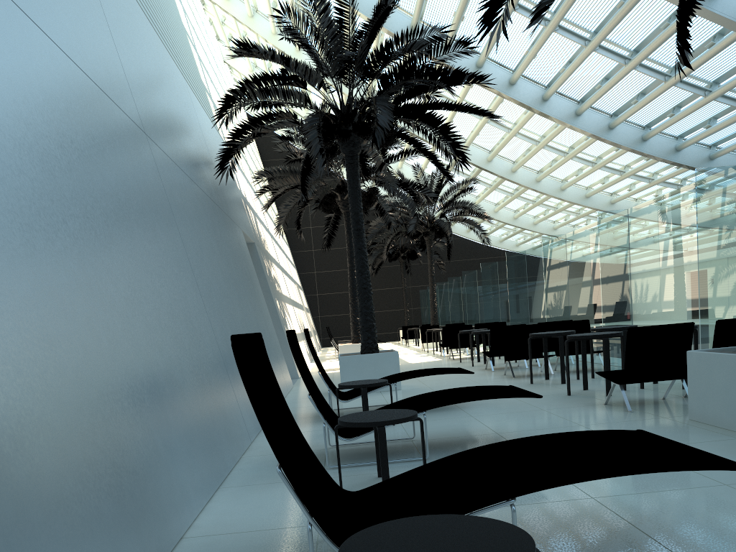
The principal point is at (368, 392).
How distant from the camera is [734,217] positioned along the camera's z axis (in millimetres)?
7550

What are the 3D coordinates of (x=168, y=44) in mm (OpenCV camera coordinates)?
(-3255, -5675, 10228)

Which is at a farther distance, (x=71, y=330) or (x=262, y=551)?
(x=262, y=551)

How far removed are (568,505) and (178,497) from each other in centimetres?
233

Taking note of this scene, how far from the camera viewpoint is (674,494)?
3680 mm

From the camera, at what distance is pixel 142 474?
133 inches

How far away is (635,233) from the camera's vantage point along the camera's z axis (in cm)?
1014

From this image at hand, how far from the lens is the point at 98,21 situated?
18.8ft

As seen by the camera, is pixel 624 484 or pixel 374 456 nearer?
pixel 624 484

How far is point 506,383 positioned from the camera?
398 inches

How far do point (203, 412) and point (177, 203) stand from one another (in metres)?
2.85

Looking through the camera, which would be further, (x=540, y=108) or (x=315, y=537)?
(x=540, y=108)

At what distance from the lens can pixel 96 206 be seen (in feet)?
13.2

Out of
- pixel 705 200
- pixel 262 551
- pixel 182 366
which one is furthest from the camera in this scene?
pixel 705 200

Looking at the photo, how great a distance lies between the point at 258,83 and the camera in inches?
402

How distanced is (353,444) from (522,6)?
464 inches

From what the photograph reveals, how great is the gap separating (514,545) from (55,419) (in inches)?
77.0

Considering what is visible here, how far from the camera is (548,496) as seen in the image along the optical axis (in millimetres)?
3867

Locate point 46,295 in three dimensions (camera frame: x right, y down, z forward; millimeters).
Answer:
(-1489, -452, 2902)

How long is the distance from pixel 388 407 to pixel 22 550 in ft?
13.1

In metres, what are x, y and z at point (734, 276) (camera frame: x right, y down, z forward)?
(4.46, -1.41, 7.63)

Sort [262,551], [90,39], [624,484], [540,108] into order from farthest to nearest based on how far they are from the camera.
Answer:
[540,108] → [90,39] → [624,484] → [262,551]

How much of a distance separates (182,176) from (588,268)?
312 inches
